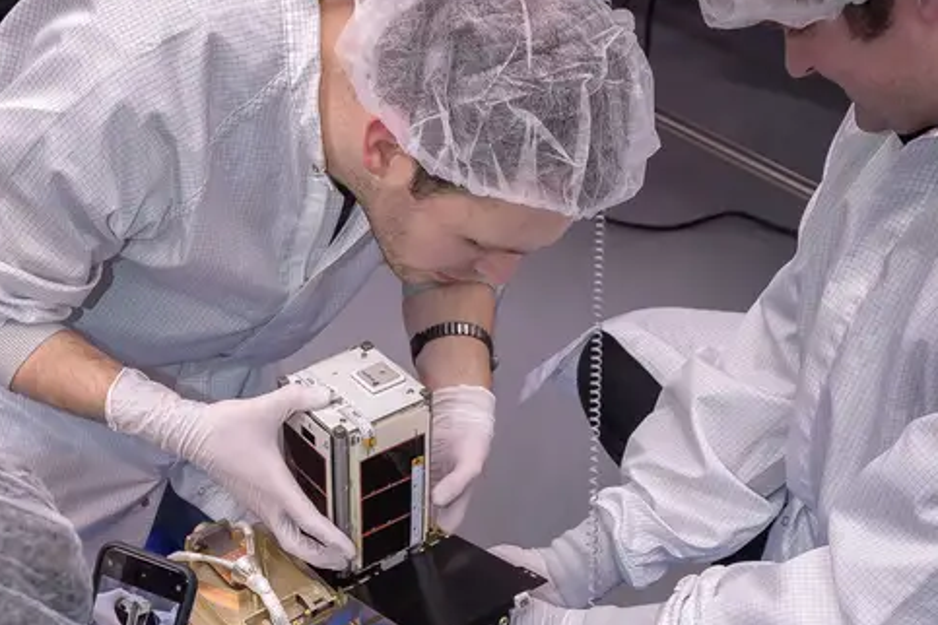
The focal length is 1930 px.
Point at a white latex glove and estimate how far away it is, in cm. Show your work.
Location: (235, 455)
Edge pixels: (121, 371), (352, 544)
Size in pixels = √((352 − 121)² + (544 − 371)²) = 289 px
True size ≈ 20.1 cm
Depth = focal length × true size ÷ size in pixels = 1930 × 20.1 ÷ 289 = 134.2 cm
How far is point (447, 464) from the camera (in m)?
1.483
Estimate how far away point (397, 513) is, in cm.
134.7
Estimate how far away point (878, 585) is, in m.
1.267
